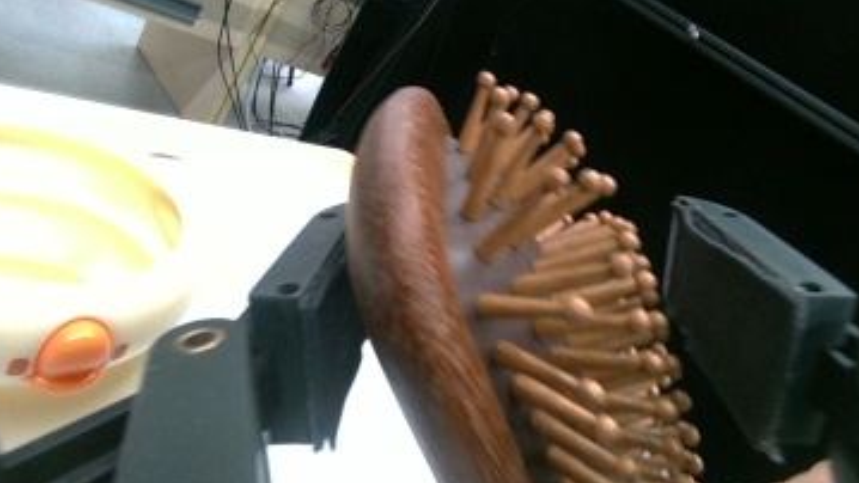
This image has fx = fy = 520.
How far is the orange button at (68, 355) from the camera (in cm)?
13.2
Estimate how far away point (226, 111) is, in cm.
159.8
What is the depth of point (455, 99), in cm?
152.5
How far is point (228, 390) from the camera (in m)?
0.06
